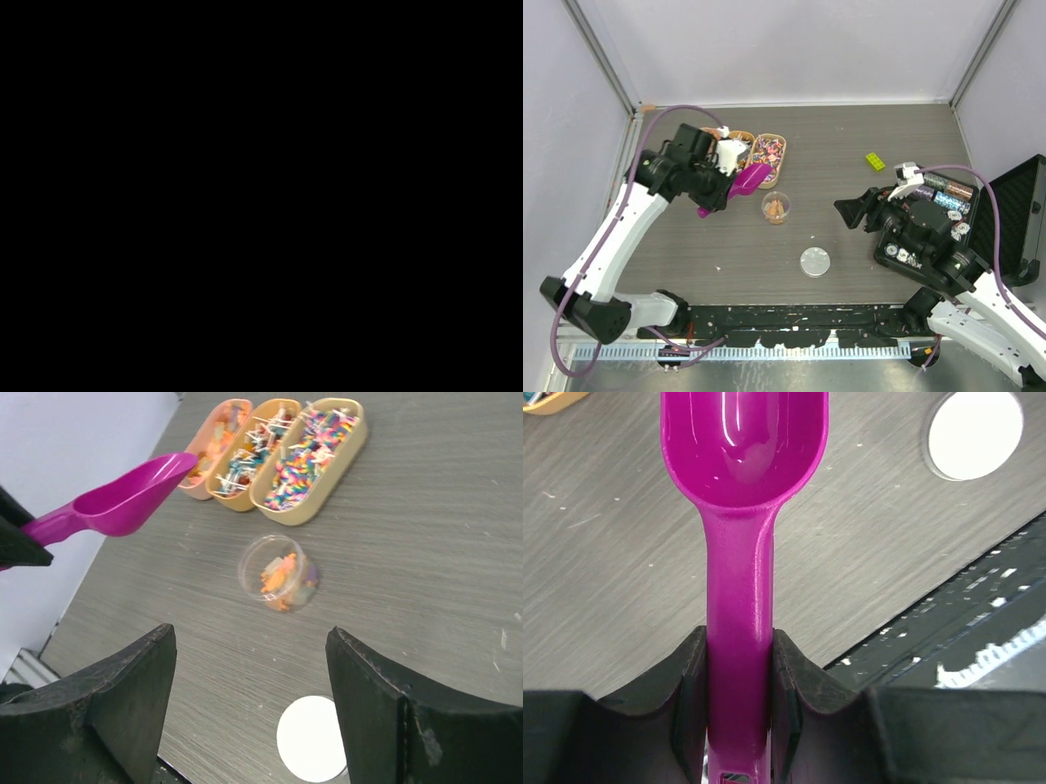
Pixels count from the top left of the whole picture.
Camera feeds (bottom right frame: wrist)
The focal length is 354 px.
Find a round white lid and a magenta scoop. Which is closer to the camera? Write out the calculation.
Round white lid: pixel (973, 432), depth ≈ 32.2 cm
Magenta scoop: pixel (744, 441), depth ≈ 13.4 cm
Comparison: 13.4 < 32.2
Answer: magenta scoop
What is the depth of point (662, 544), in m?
0.36
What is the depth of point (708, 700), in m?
0.12
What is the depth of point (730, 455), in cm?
13.4
